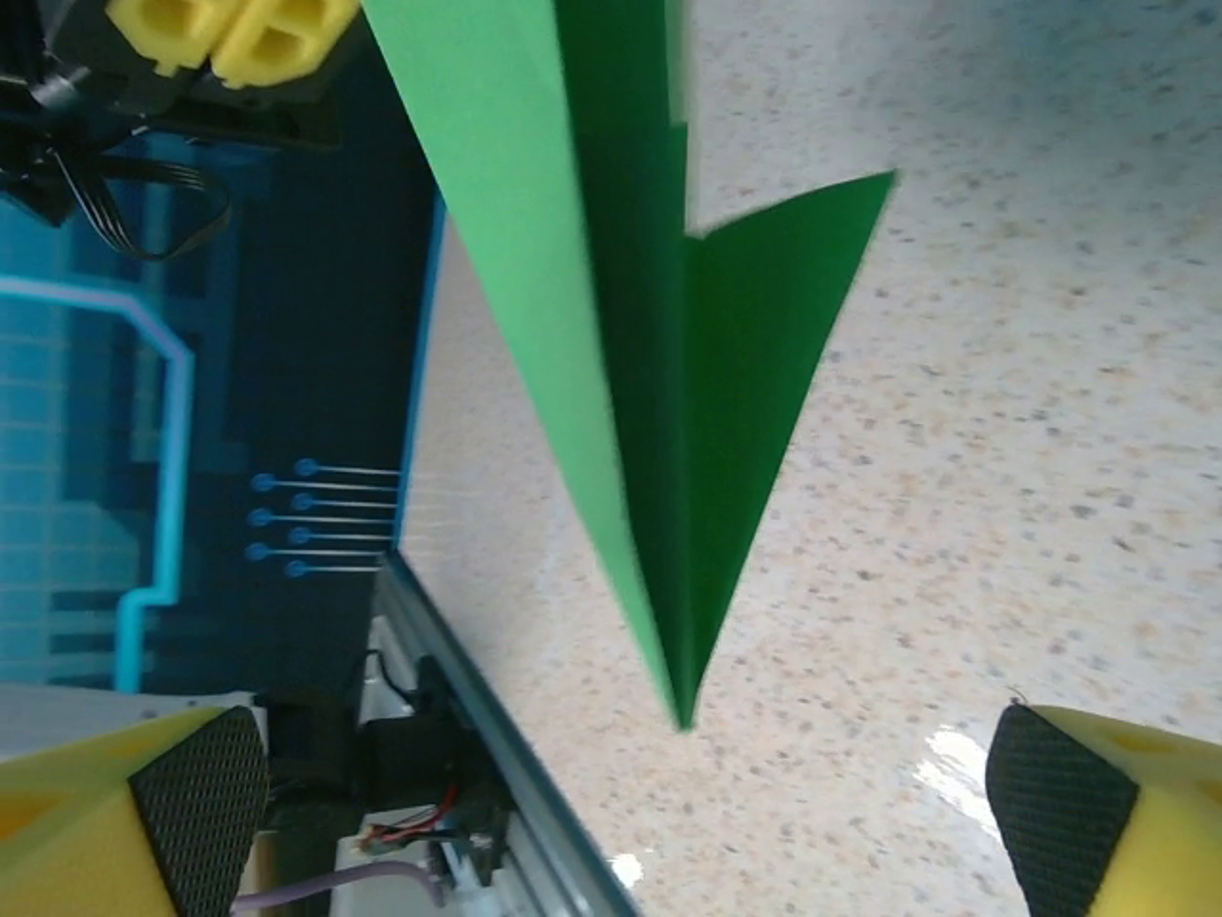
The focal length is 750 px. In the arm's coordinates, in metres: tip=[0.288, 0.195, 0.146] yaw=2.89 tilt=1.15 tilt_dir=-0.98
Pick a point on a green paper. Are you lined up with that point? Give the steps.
Green paper: pixel (663, 348)
Going straight down, the gripper lands at: (1171, 679)
Error right in the image ≈ 0.007 m (measured in the arm's xy plane; from this camera angle, the point appears left of the landing spot)
Error up in the image ≈ 0.050 m
Image right, in the arm's axes = (cos(yaw), sin(yaw)) = (cos(2.89), sin(2.89)) = (-0.969, 0.249)
Image up, in the arm's axes = (-sin(yaw), cos(yaw)) = (-0.249, -0.969)
Move = error right × image right + error up × image up = 0.007 × (-0.969, 0.249) + 0.050 × (-0.249, -0.969) = (-0.019, -0.047) m
Goal = tip + move = (0.288, 0.195) + (-0.019, -0.047) = (0.269, 0.148) m
Distance to move = √((-0.019)² + (-0.047)²) = 0.051 m
Lined up (within 0.02 m)? 0.051 ≥ 0.02, so no
